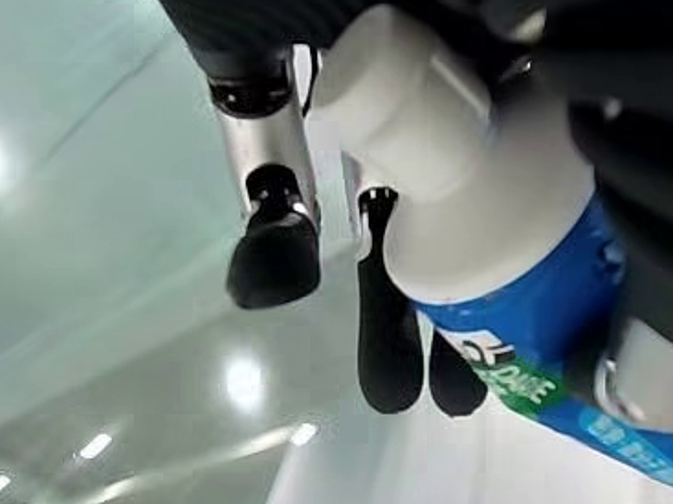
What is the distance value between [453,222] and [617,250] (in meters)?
0.030

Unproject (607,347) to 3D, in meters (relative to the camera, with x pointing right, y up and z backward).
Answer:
(0.050, -0.018, -0.099)

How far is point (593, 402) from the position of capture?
10.8cm

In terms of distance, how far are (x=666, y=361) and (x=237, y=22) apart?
3.45 inches

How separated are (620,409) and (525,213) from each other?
0.044 meters

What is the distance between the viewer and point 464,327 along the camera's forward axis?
0.354 ft

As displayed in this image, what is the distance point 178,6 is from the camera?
0.099 meters

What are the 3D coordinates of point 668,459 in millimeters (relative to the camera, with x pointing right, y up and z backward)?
(76, -48, -119)

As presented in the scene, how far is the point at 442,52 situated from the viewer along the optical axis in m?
0.088

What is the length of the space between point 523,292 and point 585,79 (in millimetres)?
50

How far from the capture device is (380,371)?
15.6 cm

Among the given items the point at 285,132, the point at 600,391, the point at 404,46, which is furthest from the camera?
the point at 285,132

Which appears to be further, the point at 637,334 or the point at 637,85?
the point at 637,334

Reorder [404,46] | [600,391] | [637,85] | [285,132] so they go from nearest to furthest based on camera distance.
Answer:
[637,85]
[404,46]
[600,391]
[285,132]

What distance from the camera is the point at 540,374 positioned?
0.371ft

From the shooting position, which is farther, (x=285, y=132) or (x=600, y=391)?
(x=285, y=132)

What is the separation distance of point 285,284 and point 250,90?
4.2cm

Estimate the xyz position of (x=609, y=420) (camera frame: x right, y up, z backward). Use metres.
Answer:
(0.057, -0.036, -0.111)

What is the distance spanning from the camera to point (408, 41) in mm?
81

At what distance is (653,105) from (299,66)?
0.159 meters

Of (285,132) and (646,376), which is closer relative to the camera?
(646,376)

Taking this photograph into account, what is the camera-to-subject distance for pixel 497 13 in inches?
2.55

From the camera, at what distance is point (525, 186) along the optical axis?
0.331ft
